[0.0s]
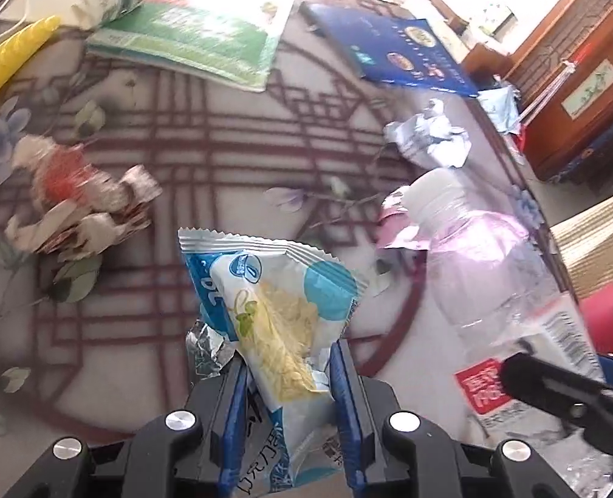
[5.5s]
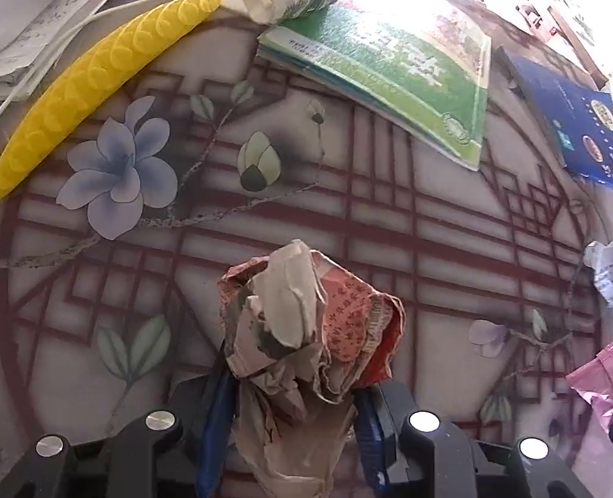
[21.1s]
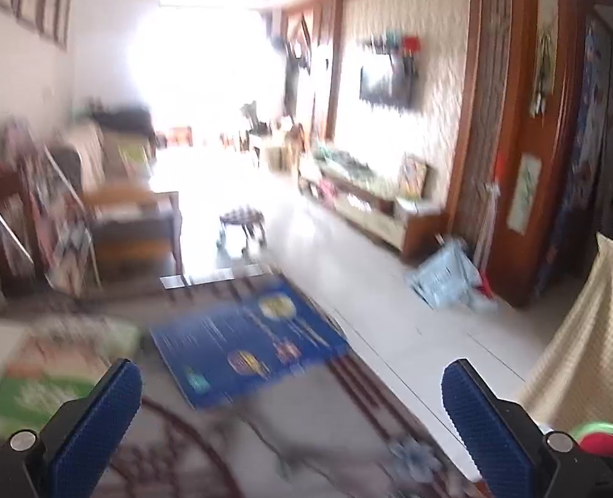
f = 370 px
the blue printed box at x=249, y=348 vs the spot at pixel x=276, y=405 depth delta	0.086 meters
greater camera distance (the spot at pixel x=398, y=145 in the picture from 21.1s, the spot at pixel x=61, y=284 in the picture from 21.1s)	the spot at pixel x=398, y=145 in the picture from 21.1s
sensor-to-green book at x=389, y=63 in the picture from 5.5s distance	0.266 meters
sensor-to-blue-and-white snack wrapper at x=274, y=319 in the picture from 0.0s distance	0.113 meters
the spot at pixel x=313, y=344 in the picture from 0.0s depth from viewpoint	0.119 meters
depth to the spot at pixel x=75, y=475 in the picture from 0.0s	0.054 meters
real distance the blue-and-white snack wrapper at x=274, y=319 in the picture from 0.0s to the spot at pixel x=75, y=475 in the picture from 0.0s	0.073 meters
